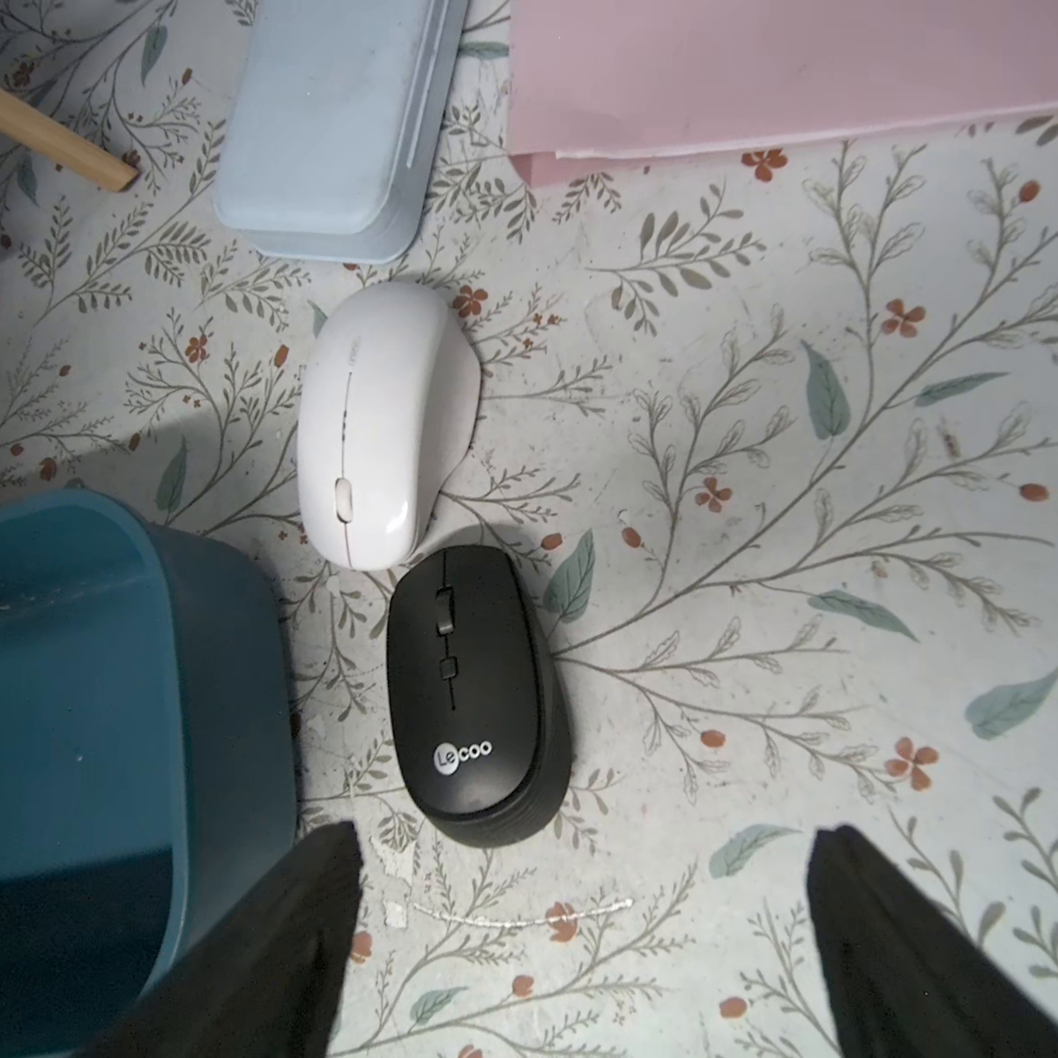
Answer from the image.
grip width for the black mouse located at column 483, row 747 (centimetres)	6
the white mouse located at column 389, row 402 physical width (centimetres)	7
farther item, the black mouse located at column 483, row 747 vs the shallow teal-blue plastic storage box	shallow teal-blue plastic storage box
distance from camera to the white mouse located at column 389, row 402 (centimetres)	22
